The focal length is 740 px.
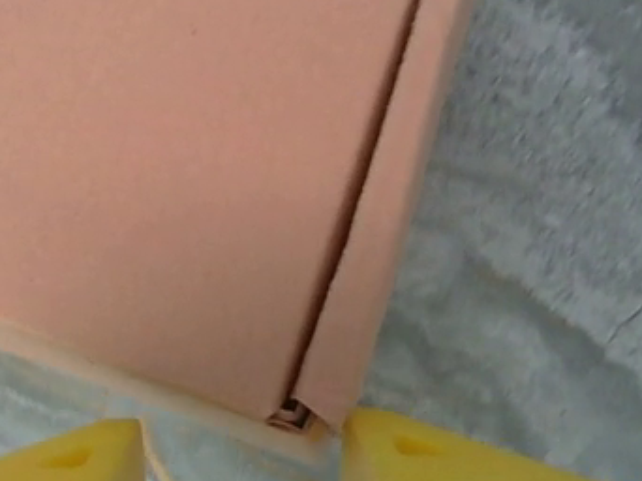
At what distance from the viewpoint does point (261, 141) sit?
94 mm

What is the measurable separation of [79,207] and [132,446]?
30 mm

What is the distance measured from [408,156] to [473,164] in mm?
62

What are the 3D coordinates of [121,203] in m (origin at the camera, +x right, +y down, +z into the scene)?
(-0.026, -0.005, 0.092)

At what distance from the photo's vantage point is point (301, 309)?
0.288 ft

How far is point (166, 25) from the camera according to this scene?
0.099 metres

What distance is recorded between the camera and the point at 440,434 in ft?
0.286

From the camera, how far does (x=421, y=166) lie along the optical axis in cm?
10.1

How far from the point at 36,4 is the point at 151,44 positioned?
0.020 m

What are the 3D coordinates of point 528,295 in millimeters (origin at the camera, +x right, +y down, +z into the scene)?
(39, 10, 148)

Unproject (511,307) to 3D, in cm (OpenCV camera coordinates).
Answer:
(3.6, 1.2, 14.8)

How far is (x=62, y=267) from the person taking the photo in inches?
3.52

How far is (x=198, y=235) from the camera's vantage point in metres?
0.090

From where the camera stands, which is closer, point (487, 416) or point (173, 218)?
point (173, 218)

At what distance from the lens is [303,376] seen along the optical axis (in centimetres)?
8.6

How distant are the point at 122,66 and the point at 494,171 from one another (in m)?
0.082

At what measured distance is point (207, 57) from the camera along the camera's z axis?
97 mm

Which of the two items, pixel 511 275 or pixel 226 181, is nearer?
pixel 226 181

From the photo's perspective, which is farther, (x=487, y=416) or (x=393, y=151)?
(x=487, y=416)

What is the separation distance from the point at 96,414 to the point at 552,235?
0.322ft

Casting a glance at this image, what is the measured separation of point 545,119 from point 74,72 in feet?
0.315
